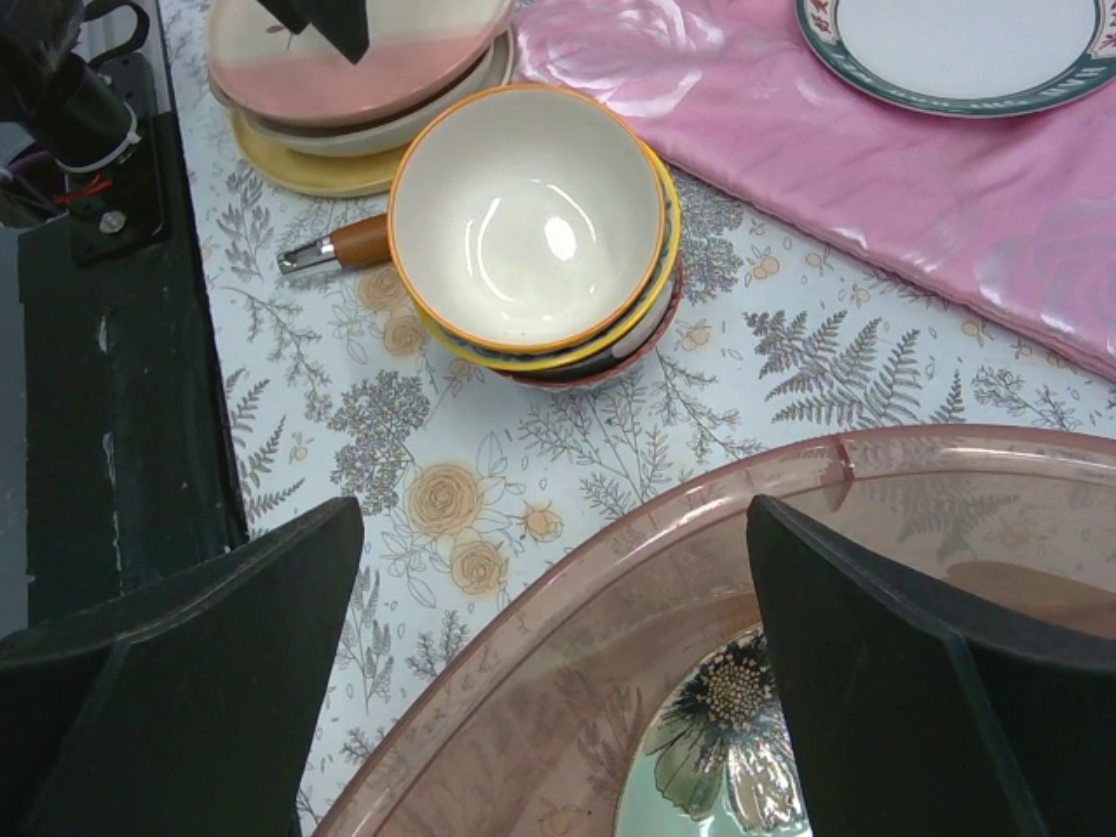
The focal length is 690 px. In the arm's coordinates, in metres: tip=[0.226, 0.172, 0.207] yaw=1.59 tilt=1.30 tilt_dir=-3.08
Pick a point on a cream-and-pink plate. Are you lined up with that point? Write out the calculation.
Cream-and-pink plate: pixel (292, 79)
Where the gripper would land if it went straight down: (572, 554)
Error right in the image ≈ -0.185 m
Error up in the image ≈ 0.328 m
Image right, in the arm's axes = (cos(yaw), sin(yaw)) = (cos(1.59), sin(1.59)) = (-0.019, 1.000)
Image up, in the arm's axes = (-sin(yaw), cos(yaw)) = (-1.000, -0.019)
Move = error right × image right + error up × image up = -0.185 × (-0.019, 1.000) + 0.328 × (-1.000, -0.019) = (-0.324, -0.191) m
New position = tip + move = (0.226, 0.172) + (-0.324, -0.191) = (-0.098, -0.019) m
Distance to move = √((-0.324)² + (-0.191)²) = 0.376 m
Lined up (within 0.02 m)? 0.376 ≥ 0.02, so no
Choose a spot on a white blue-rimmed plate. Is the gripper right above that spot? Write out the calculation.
White blue-rimmed plate: pixel (932, 56)
Where the gripper would land if it went straight down: (572, 554)
Error right in the image ≈ 0.206 m
Error up in the image ≈ 0.332 m
Image right, in the arm's axes = (cos(yaw), sin(yaw)) = (cos(1.59), sin(1.59)) = (-0.019, 1.000)
Image up, in the arm's axes = (-sin(yaw), cos(yaw)) = (-1.000, -0.019)
Move = error right × image right + error up × image up = 0.206 × (-0.019, 1.000) + 0.332 × (-1.000, -0.019) = (-0.336, 0.200) m
New position = tip + move = (0.226, 0.172) + (-0.336, 0.200) = (-0.110, 0.372) m
Distance to move = √((-0.336)² + 0.200²) = 0.391 m
Lined up (within 0.02 m)? 0.391 ≥ 0.02, so no
